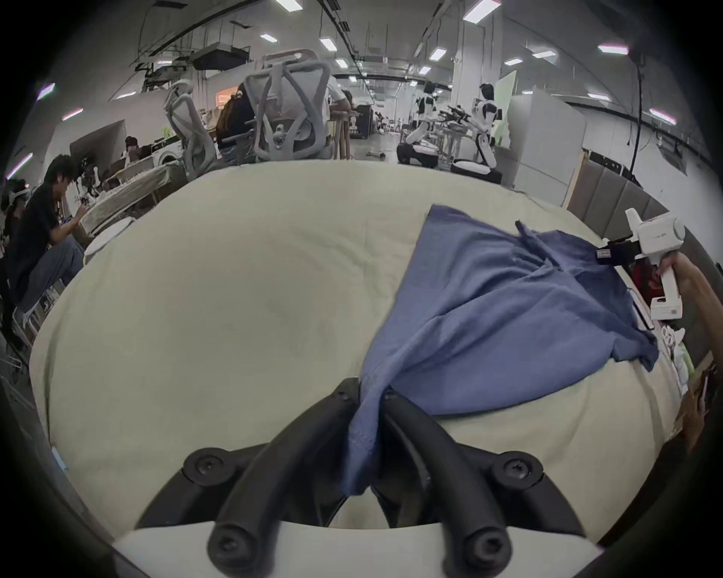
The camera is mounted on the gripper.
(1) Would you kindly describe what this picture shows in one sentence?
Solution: A black gripper pinches a piece of blue fabric on a bed-like surface with a pale cover, while a hand on the right holds a white device, in a large room with chairs, people and robots in the background.
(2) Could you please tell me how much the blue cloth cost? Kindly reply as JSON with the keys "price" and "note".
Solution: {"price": null, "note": "I'm sorry, but the price can't be told from the photo."}
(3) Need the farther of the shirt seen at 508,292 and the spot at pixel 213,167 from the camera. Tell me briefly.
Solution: The spot at pixel 213,167 is further.
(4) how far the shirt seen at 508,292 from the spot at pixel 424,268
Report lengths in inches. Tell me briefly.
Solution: About 4.2 inches apart.
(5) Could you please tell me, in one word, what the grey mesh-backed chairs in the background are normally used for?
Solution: Sitting
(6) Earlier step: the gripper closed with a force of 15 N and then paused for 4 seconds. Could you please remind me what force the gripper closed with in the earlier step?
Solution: The gripper closed with a force of 15 N.
